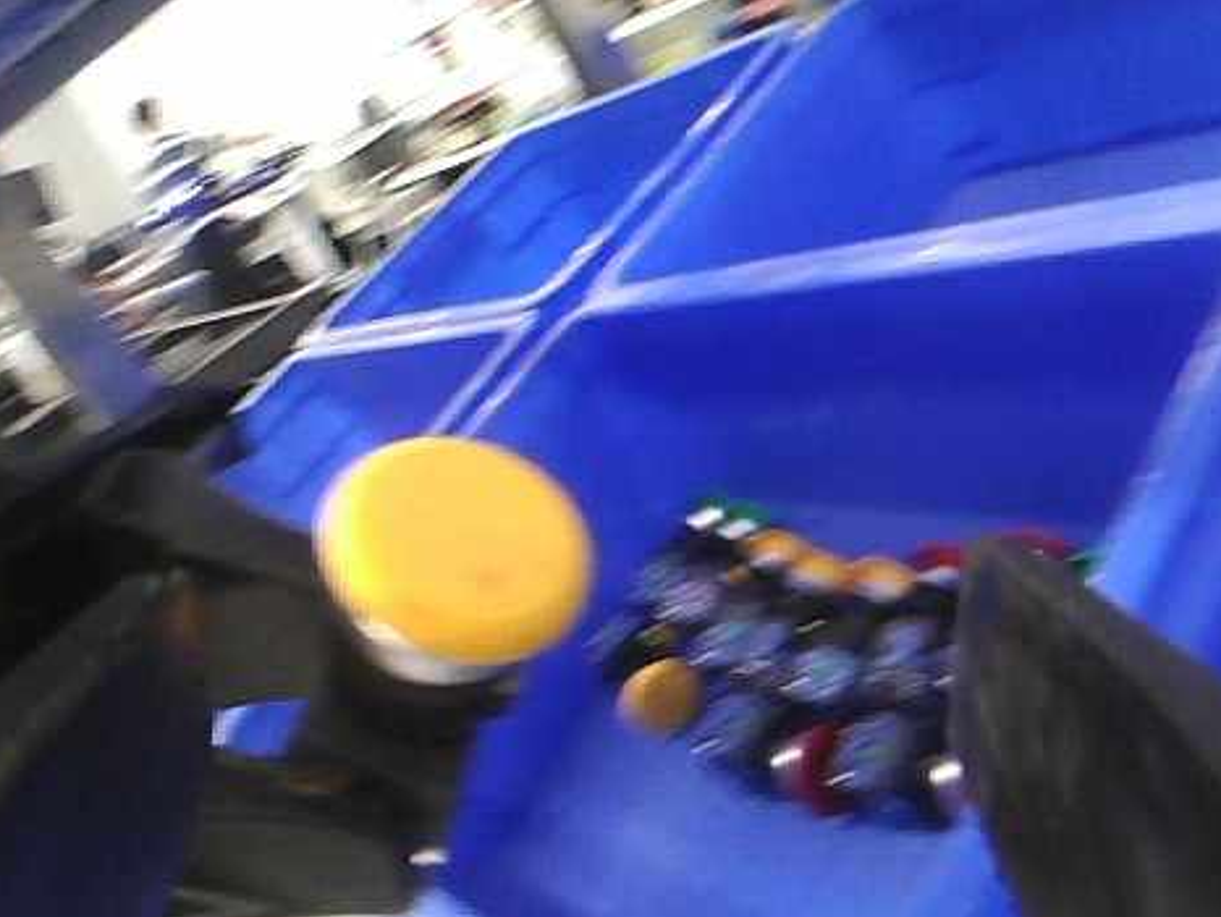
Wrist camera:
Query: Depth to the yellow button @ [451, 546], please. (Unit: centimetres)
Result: 17.6 cm
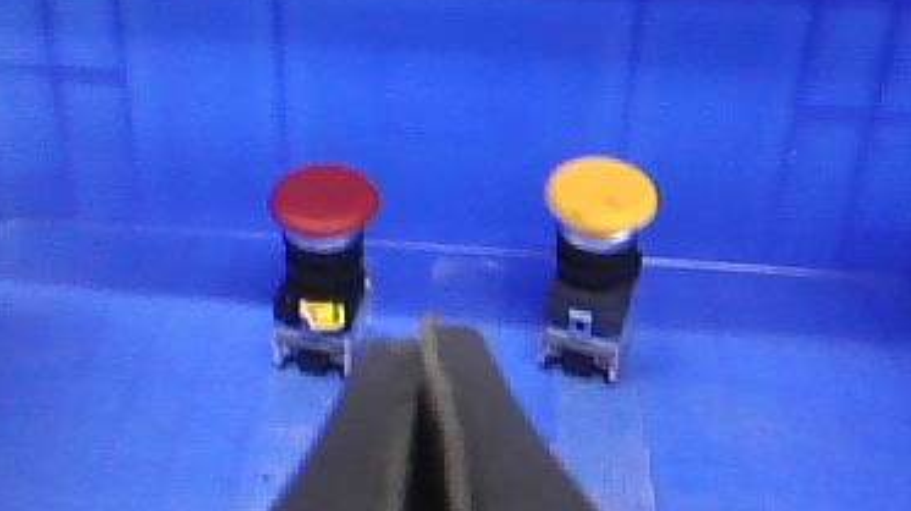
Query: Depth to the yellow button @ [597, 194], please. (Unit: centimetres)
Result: 42.1 cm
